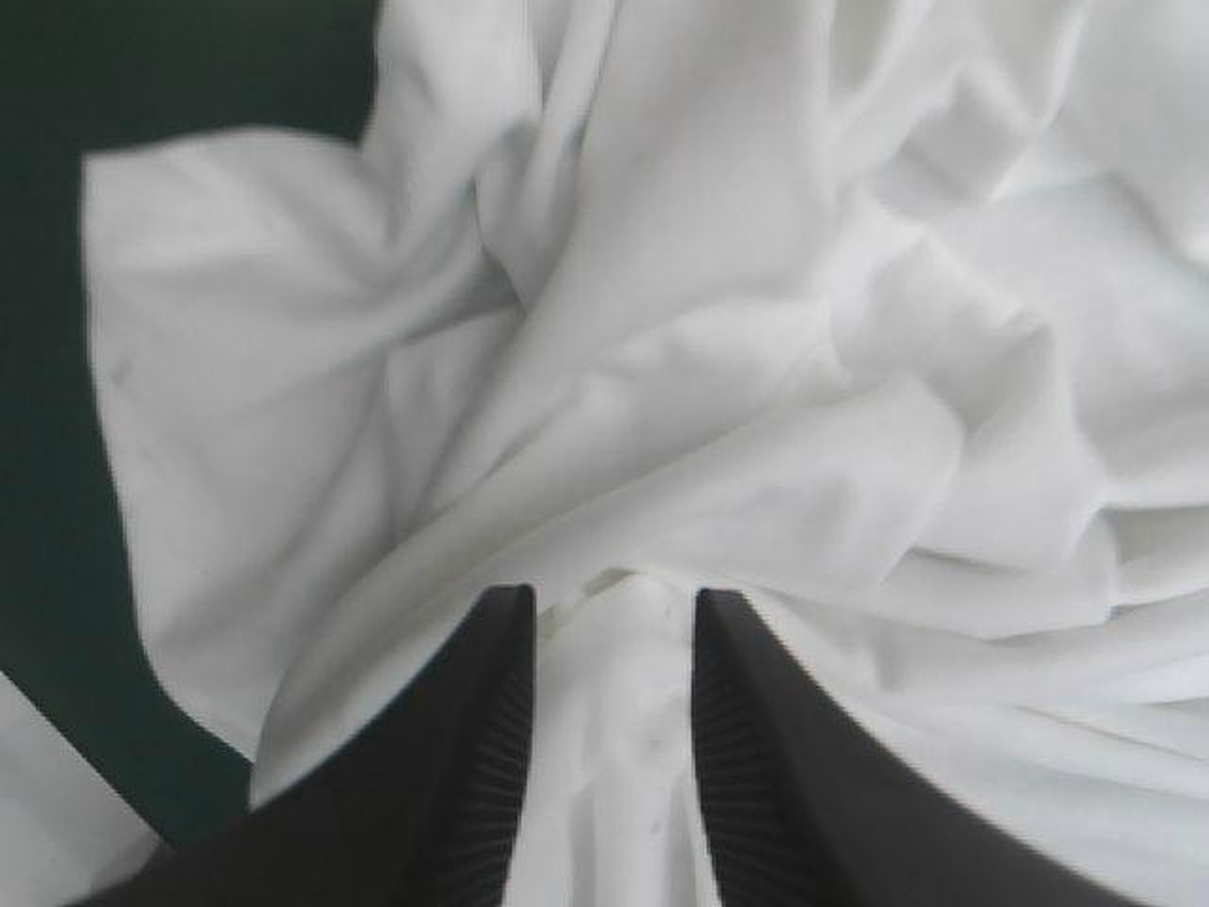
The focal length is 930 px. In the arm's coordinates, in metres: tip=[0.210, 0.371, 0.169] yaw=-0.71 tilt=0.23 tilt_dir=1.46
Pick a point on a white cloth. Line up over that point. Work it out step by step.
White cloth: pixel (800, 303)
Spot straight below the gripper: (641, 550)
Error right in the picture ≈ 0.025 m
Error up in the picture ≈ 0.043 m
Picture right, in the arm's axes = (cos(yaw), sin(yaw)) = (cos(-0.71), sin(-0.71)) = (0.758, -0.652)
Picture up, in the arm's axes = (-sin(yaw), cos(yaw)) = (0.652, 0.758)
Move = error right × picture right + error up × picture up = 0.025 × (0.758, -0.652) + 0.043 × (0.652, 0.758) = (0.047, 0.016) m
Target = tip + move = (0.210, 0.371) + (0.047, 0.016) = (0.257, 0.387) m
Distance to move = √(0.047² + 0.016²) = 0.050 m
Lined up before moving (within 0.02 m)? 0.050 ≥ 0.02, so no
